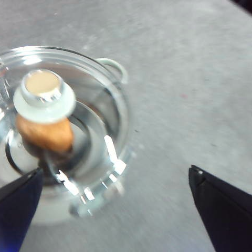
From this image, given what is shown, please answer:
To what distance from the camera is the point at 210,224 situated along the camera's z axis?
0.364 feet

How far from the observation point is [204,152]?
49.3 cm

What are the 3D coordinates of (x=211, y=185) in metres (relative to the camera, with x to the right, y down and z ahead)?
(0.038, 0.027, 0.108)

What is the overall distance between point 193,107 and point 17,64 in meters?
0.38

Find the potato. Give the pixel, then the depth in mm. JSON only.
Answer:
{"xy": [45, 133], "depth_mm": 338}

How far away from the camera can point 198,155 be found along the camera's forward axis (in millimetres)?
488

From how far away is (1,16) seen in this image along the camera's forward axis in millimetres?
576

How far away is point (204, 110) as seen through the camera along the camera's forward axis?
55.1cm

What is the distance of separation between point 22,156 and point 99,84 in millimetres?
167

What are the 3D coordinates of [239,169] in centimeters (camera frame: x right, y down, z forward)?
(22.6, 8.7, 48.9)

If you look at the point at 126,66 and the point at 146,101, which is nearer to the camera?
the point at 146,101

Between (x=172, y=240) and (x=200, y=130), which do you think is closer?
(x=172, y=240)

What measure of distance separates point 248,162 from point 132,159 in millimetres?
243

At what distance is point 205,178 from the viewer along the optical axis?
114 millimetres

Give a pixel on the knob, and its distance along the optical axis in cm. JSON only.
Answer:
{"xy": [43, 95], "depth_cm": 26.0}

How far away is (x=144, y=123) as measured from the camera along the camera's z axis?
0.50 m

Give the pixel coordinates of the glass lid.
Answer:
(97, 104)

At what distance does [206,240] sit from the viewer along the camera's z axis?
1.333 feet

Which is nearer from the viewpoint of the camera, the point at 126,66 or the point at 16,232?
the point at 16,232

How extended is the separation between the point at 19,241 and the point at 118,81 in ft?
0.96
